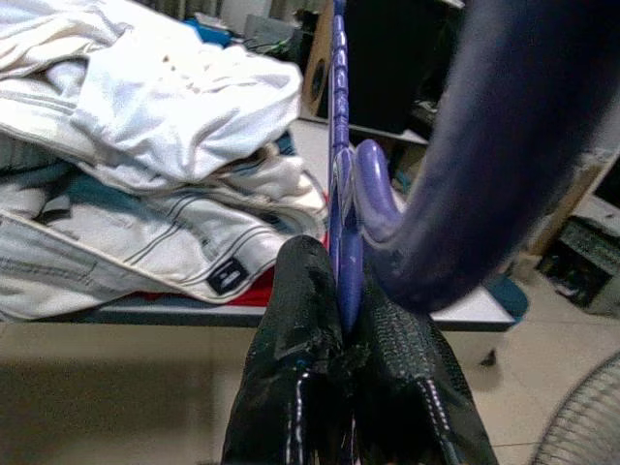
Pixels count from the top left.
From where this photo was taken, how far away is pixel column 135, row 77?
298 millimetres
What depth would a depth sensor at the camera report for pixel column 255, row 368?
60 millimetres
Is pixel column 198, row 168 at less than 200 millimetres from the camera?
no
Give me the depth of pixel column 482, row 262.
52 millimetres
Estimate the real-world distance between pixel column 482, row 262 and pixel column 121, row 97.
309 millimetres
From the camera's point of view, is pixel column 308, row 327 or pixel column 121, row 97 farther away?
pixel column 121, row 97
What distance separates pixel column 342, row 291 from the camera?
74 millimetres
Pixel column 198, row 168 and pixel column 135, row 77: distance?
82 millimetres
